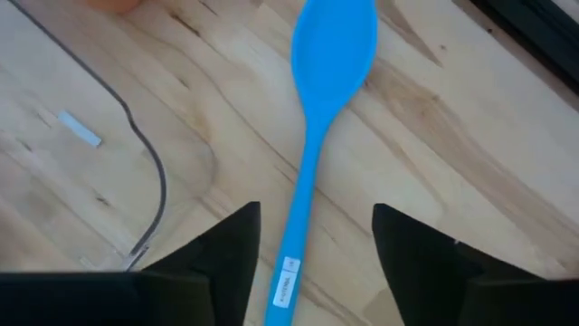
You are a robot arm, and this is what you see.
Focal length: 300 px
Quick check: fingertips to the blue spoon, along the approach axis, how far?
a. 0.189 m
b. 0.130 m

b. 0.130 m

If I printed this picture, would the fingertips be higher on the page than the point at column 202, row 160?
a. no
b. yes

a. no

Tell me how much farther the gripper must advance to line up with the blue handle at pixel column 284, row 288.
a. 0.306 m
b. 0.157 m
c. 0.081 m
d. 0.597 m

c. 0.081 m

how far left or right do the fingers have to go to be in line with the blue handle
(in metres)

Left 0.015 m.

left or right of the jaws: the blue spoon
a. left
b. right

b. right

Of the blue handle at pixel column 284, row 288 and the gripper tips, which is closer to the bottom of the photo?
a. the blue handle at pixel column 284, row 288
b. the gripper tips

a. the blue handle at pixel column 284, row 288

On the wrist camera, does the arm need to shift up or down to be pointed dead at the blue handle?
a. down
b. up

a. down

